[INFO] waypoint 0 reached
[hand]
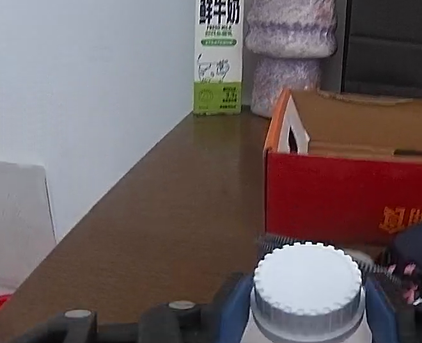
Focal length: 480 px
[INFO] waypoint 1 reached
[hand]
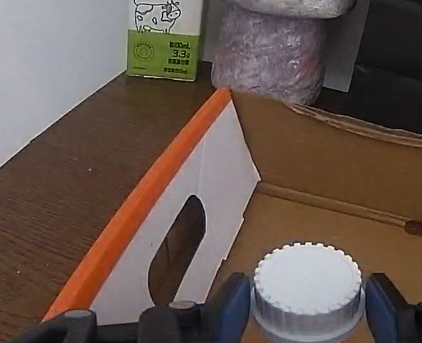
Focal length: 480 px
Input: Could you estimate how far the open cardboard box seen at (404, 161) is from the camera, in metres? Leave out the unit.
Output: 0.271
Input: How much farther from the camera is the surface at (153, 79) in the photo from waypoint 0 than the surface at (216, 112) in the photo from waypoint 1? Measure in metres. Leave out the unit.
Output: 0.545
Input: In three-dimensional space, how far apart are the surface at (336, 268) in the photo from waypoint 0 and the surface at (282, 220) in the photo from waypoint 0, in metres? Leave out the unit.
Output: 0.204
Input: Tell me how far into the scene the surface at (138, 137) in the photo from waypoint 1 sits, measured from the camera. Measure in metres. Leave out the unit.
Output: 0.369
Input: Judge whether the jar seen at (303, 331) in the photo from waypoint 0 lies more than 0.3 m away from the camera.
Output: no
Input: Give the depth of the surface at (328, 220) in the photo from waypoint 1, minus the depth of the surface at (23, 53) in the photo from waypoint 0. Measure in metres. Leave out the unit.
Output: -0.563
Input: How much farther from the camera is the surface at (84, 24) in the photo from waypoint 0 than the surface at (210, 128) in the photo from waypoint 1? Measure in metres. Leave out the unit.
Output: 0.549
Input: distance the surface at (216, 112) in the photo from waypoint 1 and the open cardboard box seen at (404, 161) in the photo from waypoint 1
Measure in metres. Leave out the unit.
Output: 0.116
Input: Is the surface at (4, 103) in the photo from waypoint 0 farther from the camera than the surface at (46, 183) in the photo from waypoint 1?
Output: yes
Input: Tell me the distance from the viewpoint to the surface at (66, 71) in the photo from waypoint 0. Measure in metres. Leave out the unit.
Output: 0.844
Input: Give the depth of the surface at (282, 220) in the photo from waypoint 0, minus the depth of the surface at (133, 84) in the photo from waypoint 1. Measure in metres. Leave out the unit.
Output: -0.104
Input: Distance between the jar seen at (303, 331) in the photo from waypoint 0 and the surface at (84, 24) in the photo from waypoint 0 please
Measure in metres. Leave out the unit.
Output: 0.782
